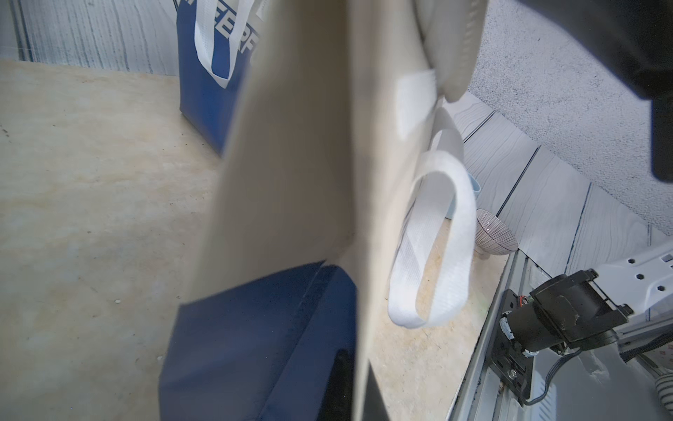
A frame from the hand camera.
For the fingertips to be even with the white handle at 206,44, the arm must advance 27.8 centimeters.
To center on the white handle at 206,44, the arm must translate left.
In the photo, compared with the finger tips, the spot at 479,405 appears lower.
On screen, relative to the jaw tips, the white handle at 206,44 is higher.
